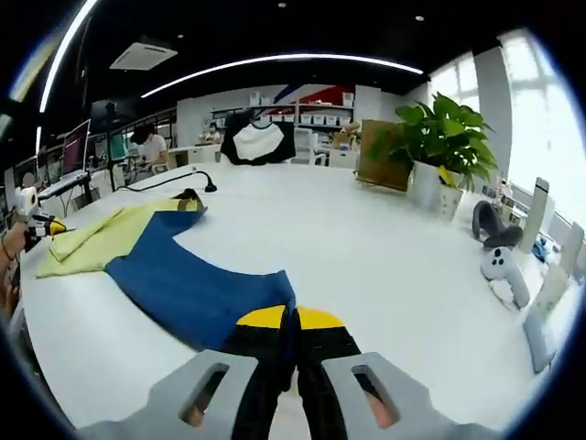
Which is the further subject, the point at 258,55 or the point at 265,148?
the point at 258,55

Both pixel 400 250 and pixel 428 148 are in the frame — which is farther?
pixel 428 148

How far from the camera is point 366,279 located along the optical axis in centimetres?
21.8

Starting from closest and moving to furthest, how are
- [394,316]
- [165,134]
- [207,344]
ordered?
[207,344] → [394,316] → [165,134]

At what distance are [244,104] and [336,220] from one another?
5696mm

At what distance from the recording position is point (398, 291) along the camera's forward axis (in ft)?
0.637

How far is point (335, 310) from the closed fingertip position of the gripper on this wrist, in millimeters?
68

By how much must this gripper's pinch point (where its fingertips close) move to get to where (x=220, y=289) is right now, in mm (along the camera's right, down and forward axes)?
(-82, 14, 47)

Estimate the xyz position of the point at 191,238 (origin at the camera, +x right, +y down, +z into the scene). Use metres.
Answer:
(-0.164, 0.032, 0.290)

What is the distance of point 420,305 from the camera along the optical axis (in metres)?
0.168

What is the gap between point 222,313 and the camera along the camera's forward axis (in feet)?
0.489

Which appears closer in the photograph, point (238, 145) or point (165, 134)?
point (238, 145)

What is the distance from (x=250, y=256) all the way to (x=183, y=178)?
659 millimetres

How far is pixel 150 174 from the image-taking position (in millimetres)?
1927

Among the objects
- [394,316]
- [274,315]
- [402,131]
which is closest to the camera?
[274,315]

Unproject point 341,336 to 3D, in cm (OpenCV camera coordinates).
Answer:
(2.2, 5.2, 7.3)

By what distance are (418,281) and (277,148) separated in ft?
3.335

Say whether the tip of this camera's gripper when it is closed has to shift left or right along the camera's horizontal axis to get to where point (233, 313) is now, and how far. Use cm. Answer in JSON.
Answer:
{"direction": "left", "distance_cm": 6.1}

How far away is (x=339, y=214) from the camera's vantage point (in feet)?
1.312

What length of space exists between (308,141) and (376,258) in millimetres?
2099

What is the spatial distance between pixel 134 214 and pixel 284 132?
952 mm

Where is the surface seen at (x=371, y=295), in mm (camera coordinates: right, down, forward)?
(90, 85, 192)

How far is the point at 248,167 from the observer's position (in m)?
0.936

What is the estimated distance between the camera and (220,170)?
0.850 m

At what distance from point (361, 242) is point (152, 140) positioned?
2636 millimetres

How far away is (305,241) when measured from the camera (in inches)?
11.79

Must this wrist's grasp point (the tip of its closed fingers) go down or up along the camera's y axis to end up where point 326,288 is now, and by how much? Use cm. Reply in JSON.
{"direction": "down", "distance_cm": 2.2}
